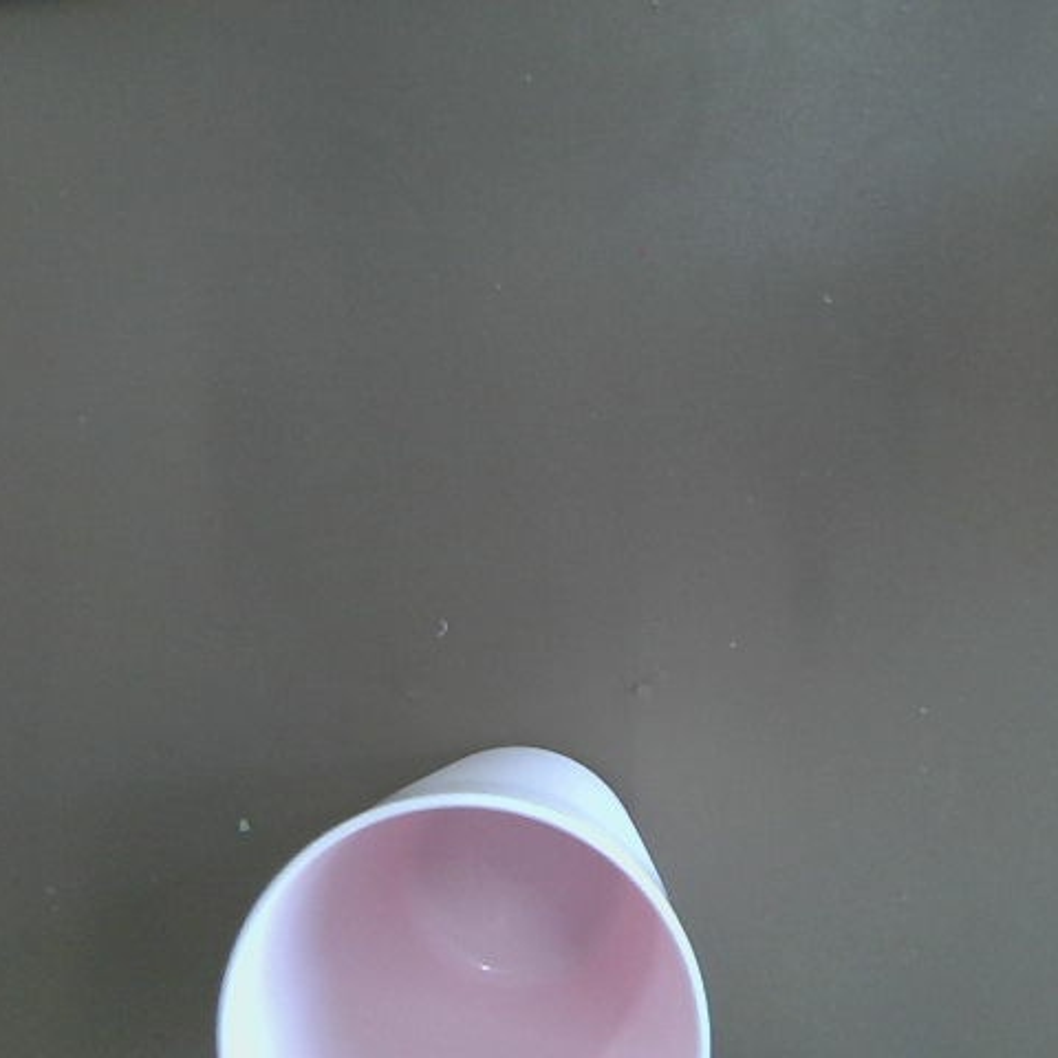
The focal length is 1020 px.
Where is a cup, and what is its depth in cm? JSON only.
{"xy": [483, 915], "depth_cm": 24.0}
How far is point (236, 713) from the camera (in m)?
0.24
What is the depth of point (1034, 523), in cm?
24.1
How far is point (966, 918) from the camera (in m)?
0.24
